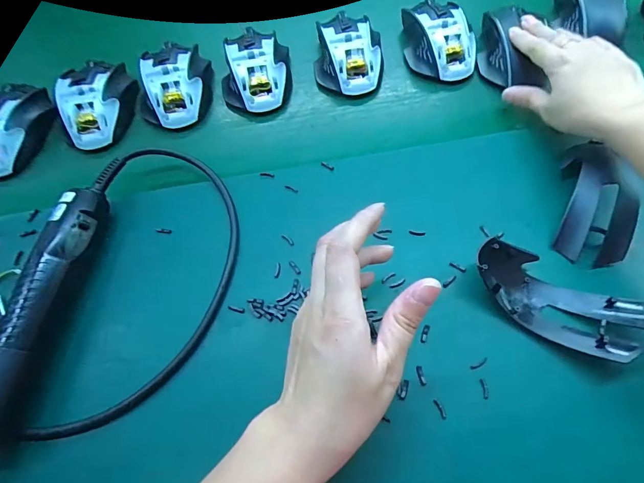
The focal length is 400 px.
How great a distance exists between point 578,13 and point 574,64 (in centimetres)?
14.3

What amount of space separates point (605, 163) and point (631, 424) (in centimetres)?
20.4

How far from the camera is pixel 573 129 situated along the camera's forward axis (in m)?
0.33

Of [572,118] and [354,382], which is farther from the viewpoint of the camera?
[572,118]

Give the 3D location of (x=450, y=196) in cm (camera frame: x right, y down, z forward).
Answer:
(11.5, -4.0, 35.5)

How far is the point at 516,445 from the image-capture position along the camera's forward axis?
0.881 ft

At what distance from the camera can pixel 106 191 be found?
1.160 ft

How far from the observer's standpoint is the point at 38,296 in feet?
0.98

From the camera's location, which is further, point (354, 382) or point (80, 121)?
point (80, 121)

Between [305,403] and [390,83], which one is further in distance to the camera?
[390,83]

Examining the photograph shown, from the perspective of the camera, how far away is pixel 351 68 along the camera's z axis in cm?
41.9

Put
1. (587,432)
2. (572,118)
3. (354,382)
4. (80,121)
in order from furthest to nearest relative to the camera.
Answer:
1. (80,121)
2. (572,118)
3. (587,432)
4. (354,382)

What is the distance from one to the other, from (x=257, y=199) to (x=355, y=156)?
4.03 inches

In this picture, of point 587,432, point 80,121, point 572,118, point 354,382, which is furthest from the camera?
point 80,121

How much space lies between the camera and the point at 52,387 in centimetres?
29.9

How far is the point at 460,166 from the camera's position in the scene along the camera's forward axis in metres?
0.37

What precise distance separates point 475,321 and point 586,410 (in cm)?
9.0

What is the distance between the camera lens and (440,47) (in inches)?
16.28

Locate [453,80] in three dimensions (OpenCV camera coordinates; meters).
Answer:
(0.140, -0.171, 0.421)

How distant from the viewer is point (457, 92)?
1.374 ft

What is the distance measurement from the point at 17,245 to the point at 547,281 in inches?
18.06

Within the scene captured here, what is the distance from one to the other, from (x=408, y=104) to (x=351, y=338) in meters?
0.30

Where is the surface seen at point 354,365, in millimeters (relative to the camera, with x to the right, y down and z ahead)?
(16, 62, 199)
